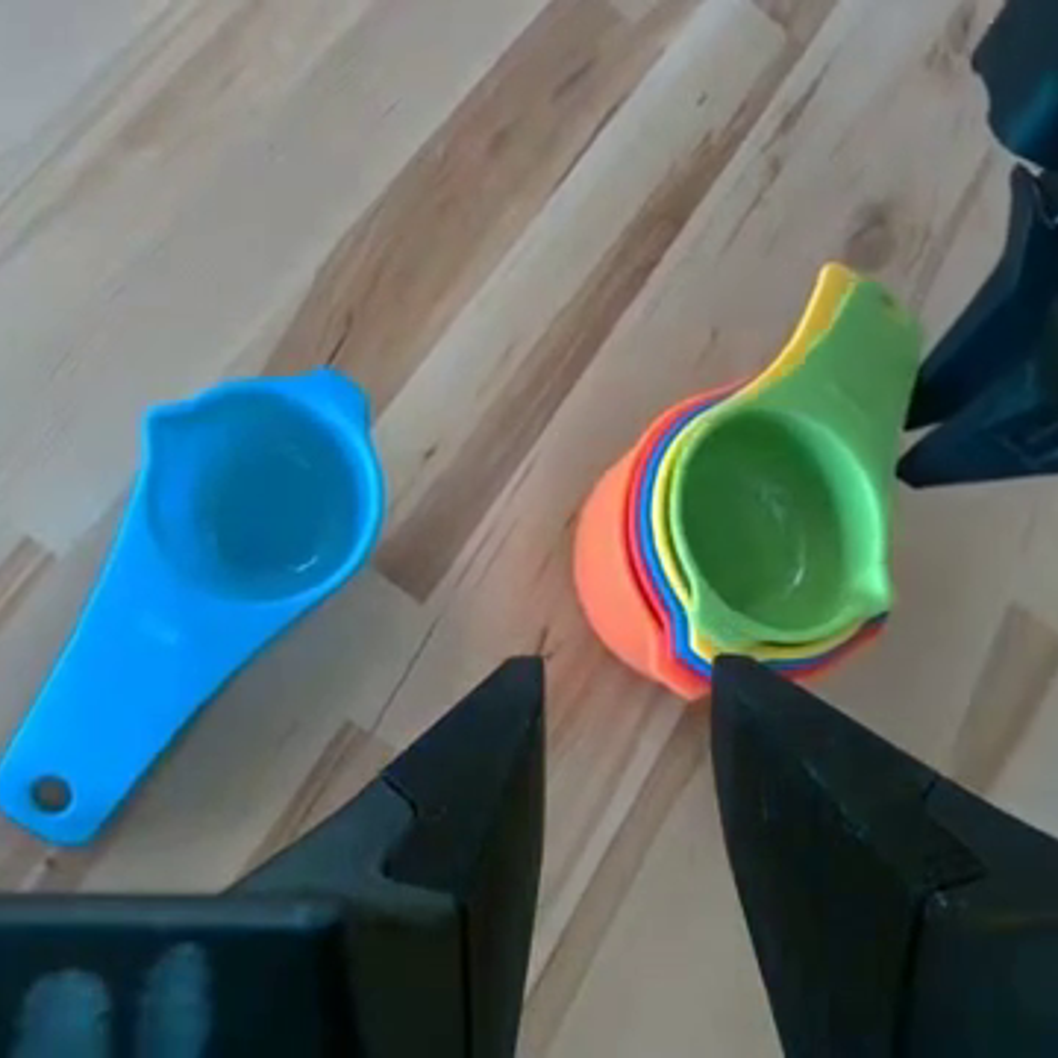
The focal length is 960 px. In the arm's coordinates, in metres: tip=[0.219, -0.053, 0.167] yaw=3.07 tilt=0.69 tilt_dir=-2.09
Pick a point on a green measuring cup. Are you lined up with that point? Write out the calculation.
Green measuring cup: pixel (786, 465)
Going straight down, the gripper lands at: (382, 756)
Gap right in the image: about 0.103 m
Gap up in the image: about 0.081 m
Image right, in the arm's axes = (cos(yaw), sin(yaw)) = (cos(3.07), sin(3.07)) = (-0.997, 0.072)
Image up, in the arm's axes = (-sin(yaw), cos(yaw)) = (-0.072, -0.997)
Move = gap right * image right + gap up * image up = 0.103 * (-0.997, 0.072) + 0.081 * (-0.072, -0.997) = (-0.109, -0.073) m
Target = tip + move = (0.219, -0.053) + (-0.109, -0.073) = (0.110, -0.126) m
Distance to move = sqrt((-0.109)^2 + (-0.073)^2) = 0.131 m
Lined up (within 0.02 m)? 0.131 >= 0.02, so no
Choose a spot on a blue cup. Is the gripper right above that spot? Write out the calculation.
Blue cup: pixel (248, 530)
Going straight down, the gripper lands at: (382, 756)
Gap right in the image: about -0.043 m
Gap up in the image: about 0.063 m
Image right, in the arm's axes = (cos(yaw), sin(yaw)) = (cos(3.07), sin(3.07)) = (-0.997, 0.072)
Image up, in the arm's axes = (-sin(yaw), cos(yaw)) = (-0.072, -0.997)
Move = gap right * image right + gap up * image up = -0.043 * (-0.997, 0.072) + 0.063 * (-0.072, -0.997) = (0.038, -0.066) m
Target = tip + move = (0.219, -0.053) + (0.038, -0.066) = (0.257, -0.119) m
Distance to move = sqrt(0.038^2 + (-0.066)^2) = 0.076 m
Lined up (within 0.02 m)? 0.076 >= 0.02, so no
